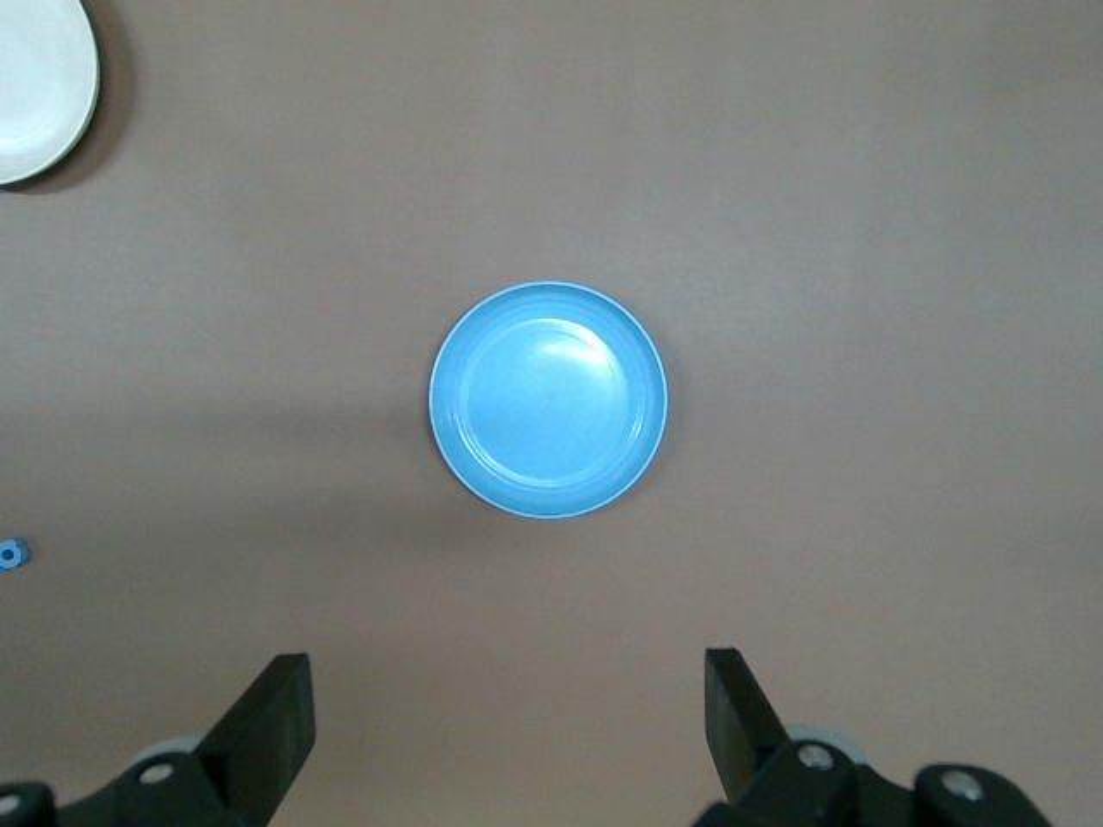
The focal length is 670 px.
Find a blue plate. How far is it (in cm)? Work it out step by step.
Location: (548, 383)
Edge pixels: (429, 400), (666, 400)
Size in pixels = 666 - 429 = 237 px
Real size ≈ 19.8 cm
Depth = focal length * real size / size in pixels = 670 * 19.8 / 237 = 56.0 cm
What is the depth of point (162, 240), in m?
0.566
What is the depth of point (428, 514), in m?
0.591
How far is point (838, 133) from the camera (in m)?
0.553
